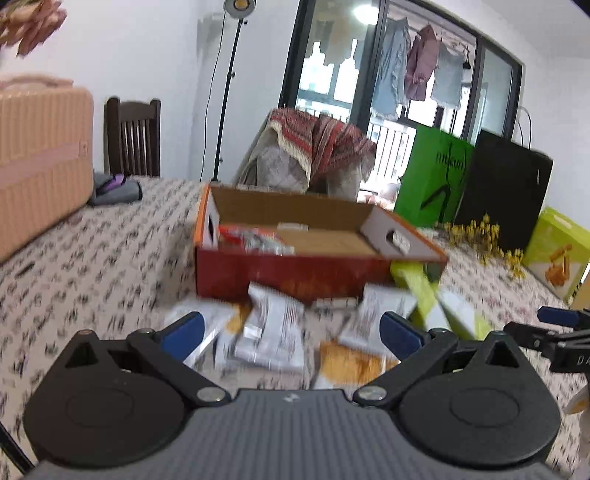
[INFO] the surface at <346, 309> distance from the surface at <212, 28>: 1889 mm
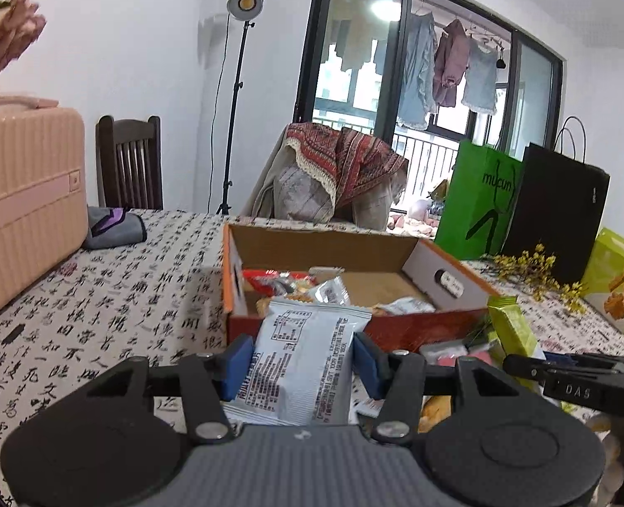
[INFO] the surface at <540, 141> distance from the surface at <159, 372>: 3364 mm
